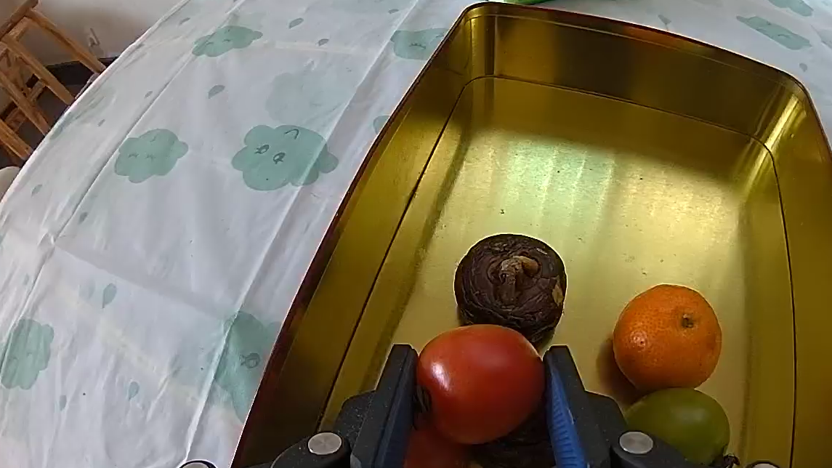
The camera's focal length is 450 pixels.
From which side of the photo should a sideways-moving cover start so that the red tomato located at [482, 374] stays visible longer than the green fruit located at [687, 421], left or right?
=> right
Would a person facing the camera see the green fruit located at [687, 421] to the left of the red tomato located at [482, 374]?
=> yes
